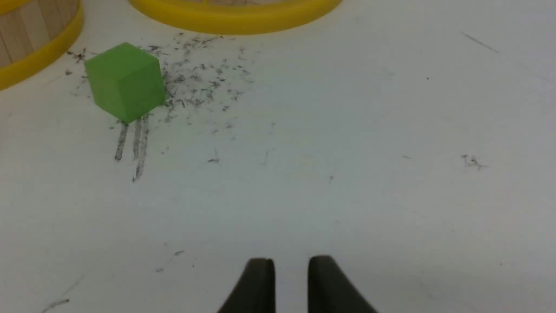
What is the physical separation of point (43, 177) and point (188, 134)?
9.0cm

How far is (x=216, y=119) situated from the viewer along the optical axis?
1.098ft

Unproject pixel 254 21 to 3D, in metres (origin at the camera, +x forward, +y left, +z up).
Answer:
(0.413, 0.019, 0.112)

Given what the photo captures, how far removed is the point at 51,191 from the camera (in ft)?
0.923

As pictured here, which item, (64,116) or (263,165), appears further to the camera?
(64,116)

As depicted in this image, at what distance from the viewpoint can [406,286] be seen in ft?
0.791

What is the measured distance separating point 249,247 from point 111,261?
0.230 feet

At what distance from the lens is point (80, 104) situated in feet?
1.126

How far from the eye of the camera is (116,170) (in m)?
0.296

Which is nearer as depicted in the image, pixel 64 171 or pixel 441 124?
pixel 64 171

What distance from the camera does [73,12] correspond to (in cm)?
40.0

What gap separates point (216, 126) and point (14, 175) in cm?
12.5

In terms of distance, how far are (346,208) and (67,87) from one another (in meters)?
0.221

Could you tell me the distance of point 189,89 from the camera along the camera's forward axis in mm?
359

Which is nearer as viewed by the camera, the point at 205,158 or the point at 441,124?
the point at 205,158

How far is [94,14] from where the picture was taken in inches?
17.30

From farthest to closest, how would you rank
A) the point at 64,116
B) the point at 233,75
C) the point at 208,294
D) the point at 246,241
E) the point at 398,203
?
the point at 233,75 > the point at 64,116 > the point at 398,203 > the point at 246,241 > the point at 208,294

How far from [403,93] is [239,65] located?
127 mm

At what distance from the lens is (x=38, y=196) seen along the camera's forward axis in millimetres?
278

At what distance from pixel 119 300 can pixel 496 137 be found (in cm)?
25.2

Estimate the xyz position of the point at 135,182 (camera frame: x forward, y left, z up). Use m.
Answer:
(0.288, 0.084, -0.016)

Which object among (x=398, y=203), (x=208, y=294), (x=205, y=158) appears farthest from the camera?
(x=205, y=158)

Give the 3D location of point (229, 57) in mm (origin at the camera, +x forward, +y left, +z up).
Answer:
(393, 39, 79)
